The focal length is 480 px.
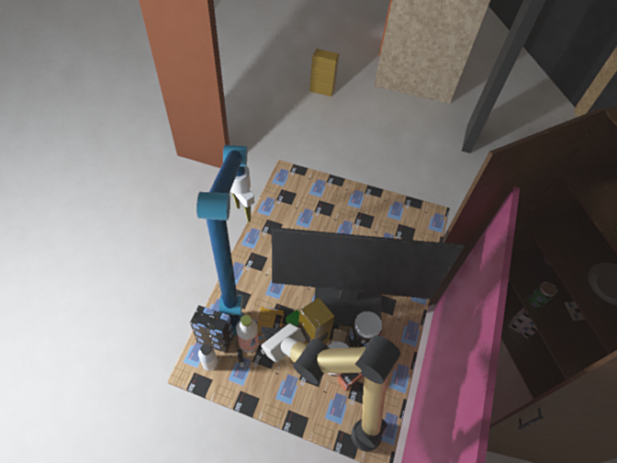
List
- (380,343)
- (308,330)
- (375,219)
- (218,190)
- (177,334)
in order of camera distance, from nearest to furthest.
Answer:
(380,343)
(218,190)
(308,330)
(375,219)
(177,334)

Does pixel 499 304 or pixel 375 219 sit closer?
pixel 499 304

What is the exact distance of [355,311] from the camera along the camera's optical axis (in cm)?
157.5

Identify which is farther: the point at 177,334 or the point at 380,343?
the point at 177,334

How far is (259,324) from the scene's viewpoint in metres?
1.507

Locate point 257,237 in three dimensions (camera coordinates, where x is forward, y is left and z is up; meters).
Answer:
(1.723, 0.186, -0.022)

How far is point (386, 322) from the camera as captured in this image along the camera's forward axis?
1.571 metres

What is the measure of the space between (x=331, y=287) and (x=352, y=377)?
27.4 centimetres

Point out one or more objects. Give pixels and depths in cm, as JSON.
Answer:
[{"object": "bottle", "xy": [247, 333], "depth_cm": 137.4}, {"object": "monitor", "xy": [359, 268], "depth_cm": 140.4}, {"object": "box", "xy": [212, 328], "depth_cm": 134.6}]

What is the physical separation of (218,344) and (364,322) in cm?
43.9

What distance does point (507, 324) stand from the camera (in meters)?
2.447

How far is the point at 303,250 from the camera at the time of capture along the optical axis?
1.344 metres

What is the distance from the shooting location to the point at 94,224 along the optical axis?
8.648ft

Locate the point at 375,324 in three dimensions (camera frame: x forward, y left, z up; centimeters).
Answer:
(141.3, -19.4, -27.2)

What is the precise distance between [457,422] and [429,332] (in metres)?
0.973

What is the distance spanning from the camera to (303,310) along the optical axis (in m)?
1.358

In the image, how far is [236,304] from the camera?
54.40 inches

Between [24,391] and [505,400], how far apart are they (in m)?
2.203
